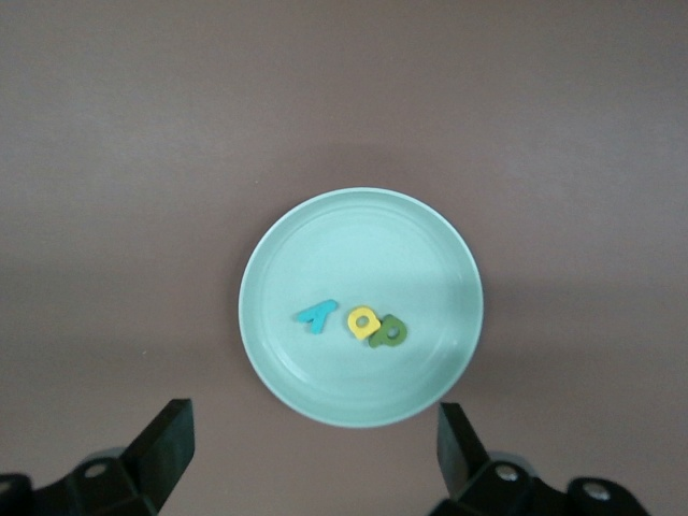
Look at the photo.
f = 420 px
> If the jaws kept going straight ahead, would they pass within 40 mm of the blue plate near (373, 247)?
no
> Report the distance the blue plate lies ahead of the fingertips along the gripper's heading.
about 194 mm
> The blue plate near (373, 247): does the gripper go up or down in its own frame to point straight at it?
up
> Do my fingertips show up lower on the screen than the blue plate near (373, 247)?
yes
